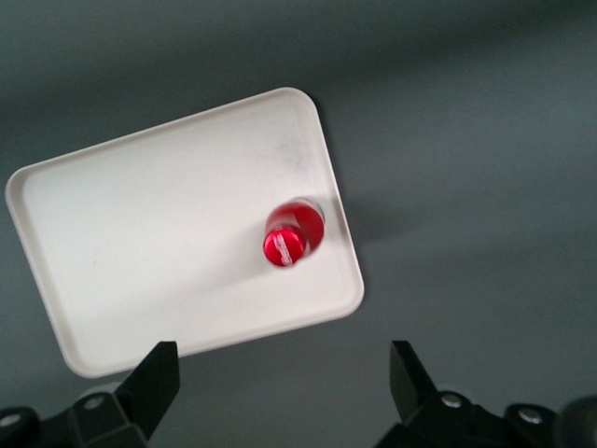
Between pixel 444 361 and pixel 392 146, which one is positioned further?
pixel 444 361

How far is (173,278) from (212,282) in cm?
4.6

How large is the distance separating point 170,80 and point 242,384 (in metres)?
0.365

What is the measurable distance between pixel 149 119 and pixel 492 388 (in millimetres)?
509

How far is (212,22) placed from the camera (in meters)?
0.389

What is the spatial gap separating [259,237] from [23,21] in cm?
35.4

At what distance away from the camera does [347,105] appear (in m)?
0.393

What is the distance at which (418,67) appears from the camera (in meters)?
0.385

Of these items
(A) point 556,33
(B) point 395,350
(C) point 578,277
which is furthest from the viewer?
(C) point 578,277

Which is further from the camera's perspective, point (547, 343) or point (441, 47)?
point (547, 343)

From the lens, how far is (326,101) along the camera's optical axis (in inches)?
15.49

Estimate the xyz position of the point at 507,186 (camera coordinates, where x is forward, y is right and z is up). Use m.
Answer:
(0.397, 0.228, 0.042)

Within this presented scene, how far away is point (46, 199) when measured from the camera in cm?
41.9

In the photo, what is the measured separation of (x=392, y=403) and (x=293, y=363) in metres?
0.130

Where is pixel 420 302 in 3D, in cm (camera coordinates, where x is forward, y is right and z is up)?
(41.7, 13.6, -9.1)

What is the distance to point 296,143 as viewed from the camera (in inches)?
15.71

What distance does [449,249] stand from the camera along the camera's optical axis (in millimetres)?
408

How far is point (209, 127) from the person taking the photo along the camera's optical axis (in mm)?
401

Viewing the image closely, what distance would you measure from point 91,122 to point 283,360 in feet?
1.166

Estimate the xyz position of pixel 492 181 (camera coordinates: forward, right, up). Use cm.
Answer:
(39.7, 21.1, 4.7)

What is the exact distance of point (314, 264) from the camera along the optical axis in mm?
415

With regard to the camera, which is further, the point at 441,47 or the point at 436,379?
the point at 436,379

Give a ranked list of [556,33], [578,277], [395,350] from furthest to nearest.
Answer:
[578,277], [556,33], [395,350]
